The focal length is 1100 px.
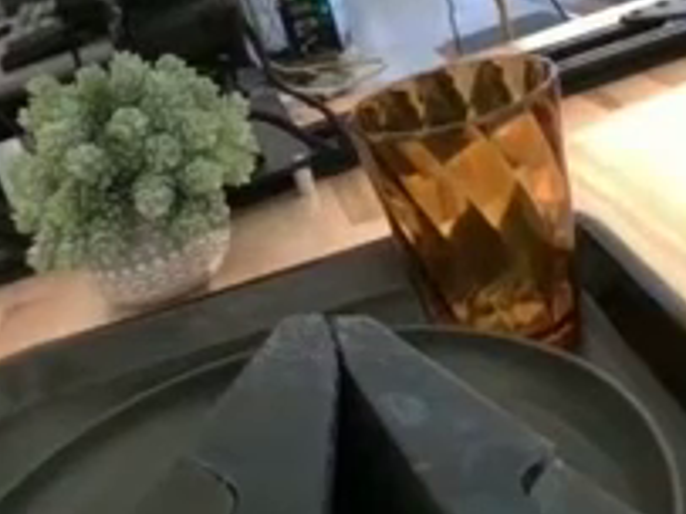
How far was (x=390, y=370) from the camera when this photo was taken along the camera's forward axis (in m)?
0.093

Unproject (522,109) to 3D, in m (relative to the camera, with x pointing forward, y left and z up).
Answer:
(0.442, -0.070, 0.059)

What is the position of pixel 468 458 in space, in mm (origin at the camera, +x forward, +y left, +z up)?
(76, -8, -13)

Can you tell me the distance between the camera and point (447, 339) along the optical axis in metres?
0.438

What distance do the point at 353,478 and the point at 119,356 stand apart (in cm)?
50.3

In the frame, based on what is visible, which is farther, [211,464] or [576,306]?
[576,306]

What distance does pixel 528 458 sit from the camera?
0.077 meters

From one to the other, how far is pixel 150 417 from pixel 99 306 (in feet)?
0.764

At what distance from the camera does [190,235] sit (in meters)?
0.602

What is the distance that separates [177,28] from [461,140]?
0.314 m

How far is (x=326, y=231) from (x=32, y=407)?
212mm

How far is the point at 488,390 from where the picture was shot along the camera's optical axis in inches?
16.48

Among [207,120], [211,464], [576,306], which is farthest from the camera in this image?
[207,120]

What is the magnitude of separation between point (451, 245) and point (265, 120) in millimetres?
361

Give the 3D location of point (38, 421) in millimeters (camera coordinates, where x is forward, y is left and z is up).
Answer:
(555, 157, -84)

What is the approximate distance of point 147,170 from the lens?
1.901 feet

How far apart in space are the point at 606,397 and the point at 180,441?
0.171 meters

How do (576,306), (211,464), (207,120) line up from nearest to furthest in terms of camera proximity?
(211,464) → (576,306) → (207,120)

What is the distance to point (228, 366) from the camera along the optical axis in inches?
18.51

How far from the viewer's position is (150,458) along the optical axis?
0.441m

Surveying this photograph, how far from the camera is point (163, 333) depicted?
1.903 feet

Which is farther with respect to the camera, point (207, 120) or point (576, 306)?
point (207, 120)
